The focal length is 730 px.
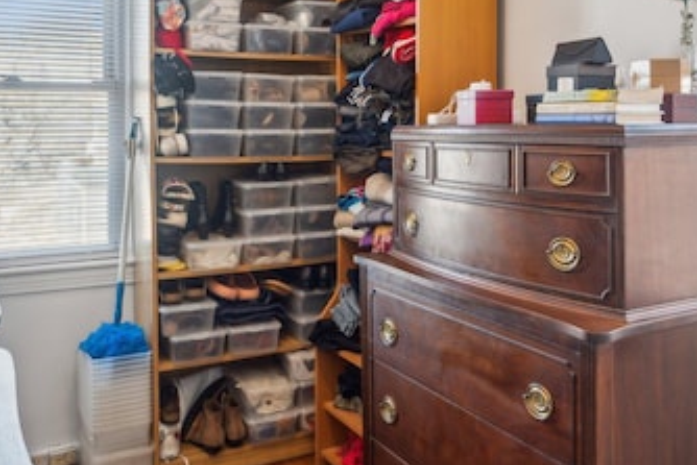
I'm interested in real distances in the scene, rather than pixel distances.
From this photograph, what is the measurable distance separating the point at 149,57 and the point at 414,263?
153cm

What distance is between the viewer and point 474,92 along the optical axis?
1.76 m

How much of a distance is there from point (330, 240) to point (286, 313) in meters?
0.37

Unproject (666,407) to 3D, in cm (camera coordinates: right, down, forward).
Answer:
(62, 34, 142)

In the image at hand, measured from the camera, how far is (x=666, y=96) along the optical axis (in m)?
1.47

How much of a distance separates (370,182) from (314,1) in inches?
36.9

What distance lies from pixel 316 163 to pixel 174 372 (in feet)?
3.51

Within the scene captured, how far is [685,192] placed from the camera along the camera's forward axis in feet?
4.60

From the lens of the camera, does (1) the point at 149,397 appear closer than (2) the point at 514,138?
No

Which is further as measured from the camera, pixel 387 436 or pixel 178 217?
pixel 178 217

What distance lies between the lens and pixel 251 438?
10.4 feet

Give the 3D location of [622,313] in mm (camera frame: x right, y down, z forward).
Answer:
(511, 150, 1350)

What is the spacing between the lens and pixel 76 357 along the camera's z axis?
3.20 meters

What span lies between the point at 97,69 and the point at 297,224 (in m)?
1.07

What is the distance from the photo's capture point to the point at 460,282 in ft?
5.52

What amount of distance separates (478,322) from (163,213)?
1.71 meters

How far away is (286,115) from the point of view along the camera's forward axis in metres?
3.09

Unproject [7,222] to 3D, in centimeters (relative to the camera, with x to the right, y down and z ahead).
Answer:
(-136, -5, 308)

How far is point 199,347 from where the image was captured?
306 cm

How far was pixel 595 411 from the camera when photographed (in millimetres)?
1331

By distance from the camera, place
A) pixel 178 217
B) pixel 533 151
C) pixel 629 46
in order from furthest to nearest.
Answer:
1. pixel 178 217
2. pixel 629 46
3. pixel 533 151

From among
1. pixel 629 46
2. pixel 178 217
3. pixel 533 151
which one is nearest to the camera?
pixel 533 151

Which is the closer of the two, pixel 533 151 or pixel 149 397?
pixel 533 151
